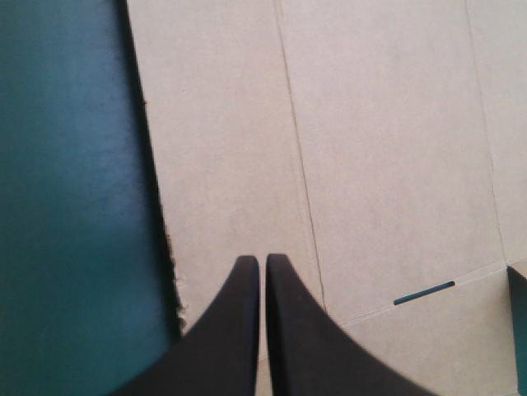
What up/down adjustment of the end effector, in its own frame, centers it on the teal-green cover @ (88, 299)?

6.4cm down

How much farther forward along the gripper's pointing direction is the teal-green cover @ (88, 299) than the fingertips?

7.8cm

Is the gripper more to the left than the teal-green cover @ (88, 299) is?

no

